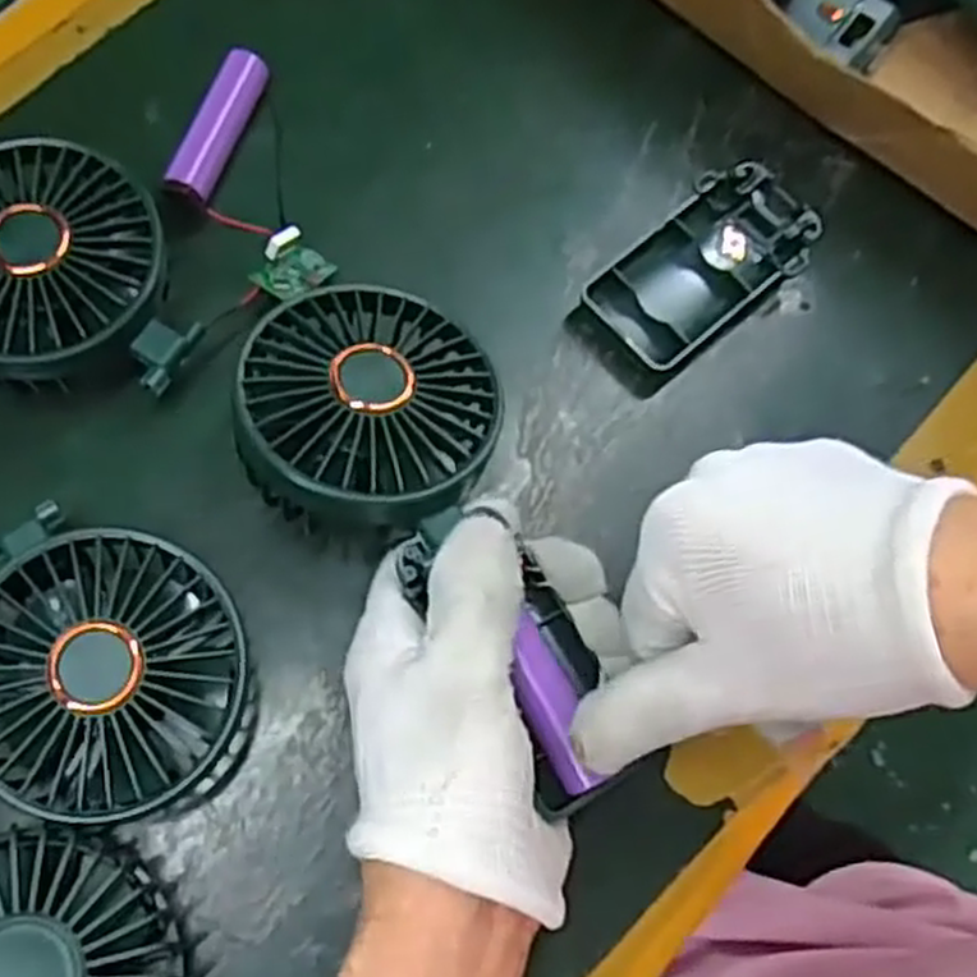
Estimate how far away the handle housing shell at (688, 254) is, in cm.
39.2
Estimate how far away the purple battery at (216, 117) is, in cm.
40.4
